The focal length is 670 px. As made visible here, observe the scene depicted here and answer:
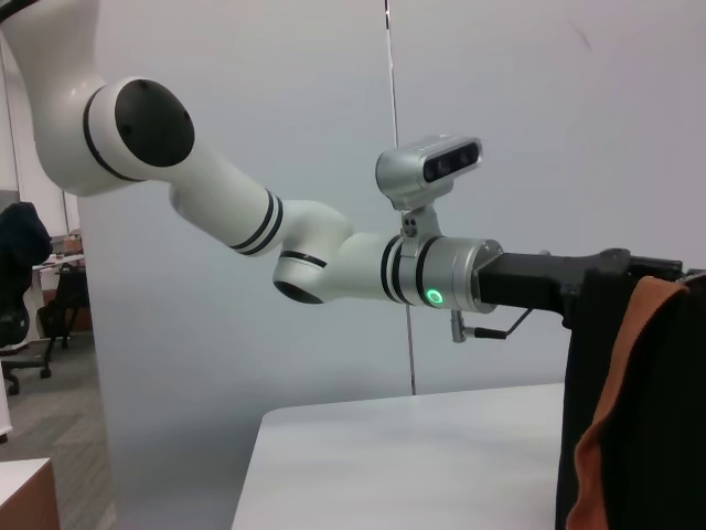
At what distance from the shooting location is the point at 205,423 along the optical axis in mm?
840

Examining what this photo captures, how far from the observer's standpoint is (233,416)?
0.84m

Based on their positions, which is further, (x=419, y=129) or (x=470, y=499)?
(x=419, y=129)

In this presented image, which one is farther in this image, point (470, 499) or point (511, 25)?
point (511, 25)

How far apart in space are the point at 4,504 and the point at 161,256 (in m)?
0.59

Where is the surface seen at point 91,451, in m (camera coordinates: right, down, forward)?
(-1.131, 0.774, 2.831)

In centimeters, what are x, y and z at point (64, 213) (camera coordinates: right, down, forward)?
(-231.4, -41.4, 527.0)

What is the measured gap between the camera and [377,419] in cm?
75.0

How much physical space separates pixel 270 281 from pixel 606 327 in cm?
53.8

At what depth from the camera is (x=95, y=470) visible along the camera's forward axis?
262.1 centimetres

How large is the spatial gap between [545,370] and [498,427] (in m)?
0.19

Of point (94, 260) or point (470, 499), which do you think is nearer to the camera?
point (470, 499)

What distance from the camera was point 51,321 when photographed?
4.93 m

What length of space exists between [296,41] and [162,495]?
58.2 centimetres

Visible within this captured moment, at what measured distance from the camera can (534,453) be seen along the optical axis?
0.63 m

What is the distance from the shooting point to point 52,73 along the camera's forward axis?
440mm

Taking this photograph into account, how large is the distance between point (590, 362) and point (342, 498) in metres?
0.28

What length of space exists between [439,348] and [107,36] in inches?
21.57

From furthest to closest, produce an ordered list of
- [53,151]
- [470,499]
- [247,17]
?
[247,17] > [470,499] > [53,151]

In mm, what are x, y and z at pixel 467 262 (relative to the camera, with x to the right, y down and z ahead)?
(79, -3, 497)

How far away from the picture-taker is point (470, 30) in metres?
0.80

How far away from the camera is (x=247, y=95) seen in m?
0.81

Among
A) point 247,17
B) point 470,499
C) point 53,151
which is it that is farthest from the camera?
point 247,17
